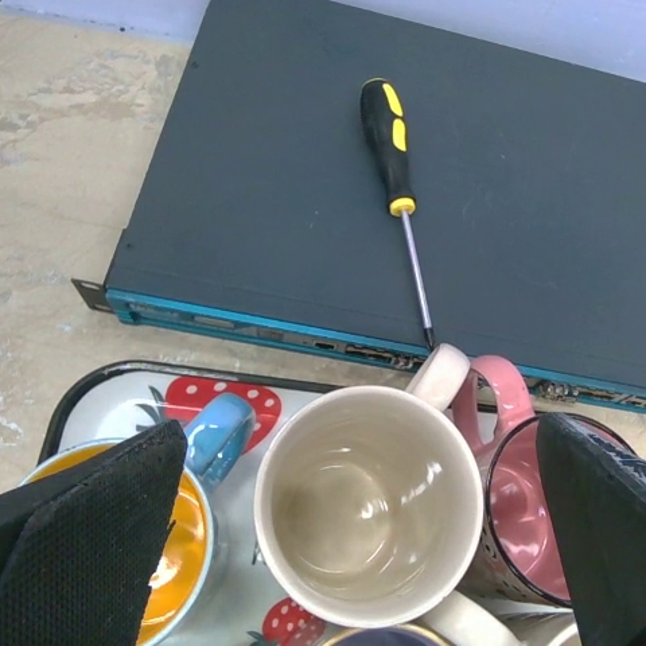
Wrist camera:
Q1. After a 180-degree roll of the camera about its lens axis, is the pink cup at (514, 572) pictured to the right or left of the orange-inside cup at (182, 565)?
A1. left

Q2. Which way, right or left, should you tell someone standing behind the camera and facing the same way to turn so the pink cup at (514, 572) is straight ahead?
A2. right

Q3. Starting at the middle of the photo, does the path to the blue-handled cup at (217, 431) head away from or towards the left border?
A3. towards

